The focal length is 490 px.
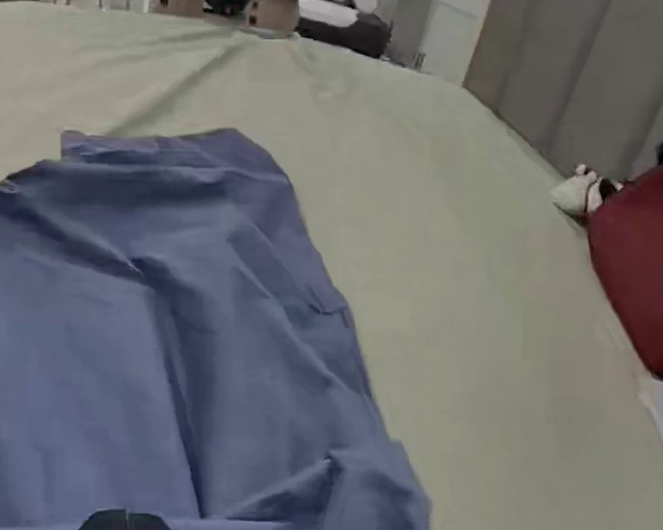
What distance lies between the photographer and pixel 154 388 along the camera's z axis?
0.603 ft

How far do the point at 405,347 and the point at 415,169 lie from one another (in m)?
0.266

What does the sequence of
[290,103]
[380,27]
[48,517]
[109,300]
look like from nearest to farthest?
[48,517] → [109,300] → [290,103] → [380,27]

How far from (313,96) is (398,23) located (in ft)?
9.768

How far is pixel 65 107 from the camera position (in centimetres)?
37.4

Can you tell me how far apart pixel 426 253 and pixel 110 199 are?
0.234 meters

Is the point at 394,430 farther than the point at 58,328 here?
Yes

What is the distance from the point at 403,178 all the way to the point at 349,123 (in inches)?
4.58

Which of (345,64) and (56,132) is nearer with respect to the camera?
(56,132)

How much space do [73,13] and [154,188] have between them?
0.618 m

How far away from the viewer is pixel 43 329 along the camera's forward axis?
180mm

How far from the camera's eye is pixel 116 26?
2.121 feet

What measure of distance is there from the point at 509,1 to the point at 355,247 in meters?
0.762

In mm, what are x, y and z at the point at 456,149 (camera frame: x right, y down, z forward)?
(165, -143, 619)

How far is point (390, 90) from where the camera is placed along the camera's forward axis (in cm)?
74.9

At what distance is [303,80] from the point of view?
0.640 metres

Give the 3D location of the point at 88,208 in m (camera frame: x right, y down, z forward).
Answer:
(-0.134, -0.034, 0.249)

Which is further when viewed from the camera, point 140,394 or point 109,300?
point 109,300

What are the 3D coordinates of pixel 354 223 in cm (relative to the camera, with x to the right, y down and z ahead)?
(1.8, -3.1, 37.3)

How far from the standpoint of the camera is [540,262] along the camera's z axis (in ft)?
1.493

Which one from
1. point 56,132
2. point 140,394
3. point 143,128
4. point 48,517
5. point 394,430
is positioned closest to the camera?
point 48,517

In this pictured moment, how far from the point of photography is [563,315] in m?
0.395

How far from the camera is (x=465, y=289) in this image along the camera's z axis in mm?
362
